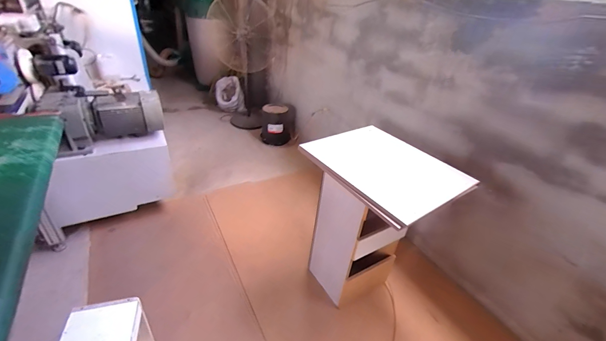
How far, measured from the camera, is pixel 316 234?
5.362 feet

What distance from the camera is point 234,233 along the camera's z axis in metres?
2.07

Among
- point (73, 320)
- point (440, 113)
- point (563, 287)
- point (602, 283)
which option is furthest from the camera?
point (440, 113)

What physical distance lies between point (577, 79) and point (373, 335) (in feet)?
4.94

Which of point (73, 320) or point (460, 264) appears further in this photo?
point (460, 264)

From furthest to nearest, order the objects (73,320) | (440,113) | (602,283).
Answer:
(440,113) → (602,283) → (73,320)

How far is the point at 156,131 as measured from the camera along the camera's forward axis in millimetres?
1896

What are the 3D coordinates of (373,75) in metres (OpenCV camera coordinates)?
(0.531, -0.719, 2.168)

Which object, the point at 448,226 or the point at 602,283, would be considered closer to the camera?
the point at 602,283

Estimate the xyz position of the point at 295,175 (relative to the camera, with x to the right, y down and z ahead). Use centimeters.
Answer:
(-6.1, 4.2, 238.4)

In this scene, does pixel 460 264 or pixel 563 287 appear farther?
pixel 460 264

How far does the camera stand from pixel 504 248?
1.59 meters

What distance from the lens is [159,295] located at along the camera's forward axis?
1710 millimetres

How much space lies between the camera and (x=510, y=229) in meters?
1.54

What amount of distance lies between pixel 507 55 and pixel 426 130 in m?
0.60

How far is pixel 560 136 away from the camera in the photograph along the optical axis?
1246mm

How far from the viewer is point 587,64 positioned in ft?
3.66

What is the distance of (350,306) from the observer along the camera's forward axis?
5.453 ft

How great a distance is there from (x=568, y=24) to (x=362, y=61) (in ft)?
4.22

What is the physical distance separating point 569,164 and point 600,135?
160mm

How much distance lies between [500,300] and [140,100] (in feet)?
7.90

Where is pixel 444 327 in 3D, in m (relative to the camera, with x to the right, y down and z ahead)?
(0.776, 0.861, 1.570)

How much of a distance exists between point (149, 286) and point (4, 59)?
1.45 meters
